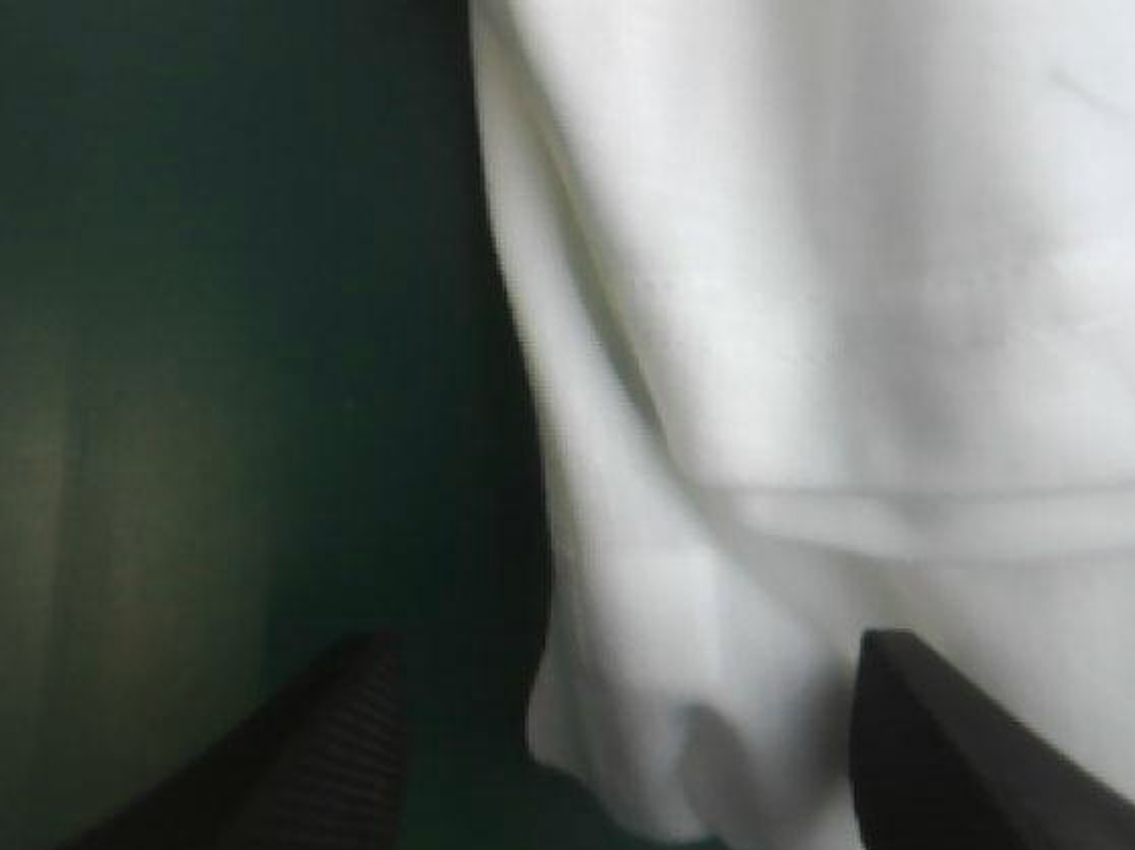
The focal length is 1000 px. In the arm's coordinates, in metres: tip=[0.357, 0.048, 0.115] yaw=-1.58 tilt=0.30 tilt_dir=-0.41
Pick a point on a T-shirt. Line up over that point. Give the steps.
T-shirt: at (900, 289)
Where the gripper would land: (636, 694)
Gap right in the image ≈ 0.027 m
Gap up in the image ≈ 0.047 m
Image right, in the arm's axes = (cos(yaw), sin(yaw)) = (cos(-1.58), sin(-1.58)) = (-0.009, -1.000)
Image up, in the arm's axes = (-sin(yaw), cos(yaw)) = (1.000, -0.009)
Move = gap right · image right + gap up · image up = 0.027 · (-0.009, -1.000) + 0.047 · (1.000, -0.009) = (0.047, -0.027) m
Target = tip + move = (0.357, 0.048) + (0.047, -0.027) = (0.404, 0.021) m
Length of the move = √(0.047² + (-0.027)²) = 0.054 m
Already lined up (within 0.02 m)? 0.054 ≥ 0.02, so no
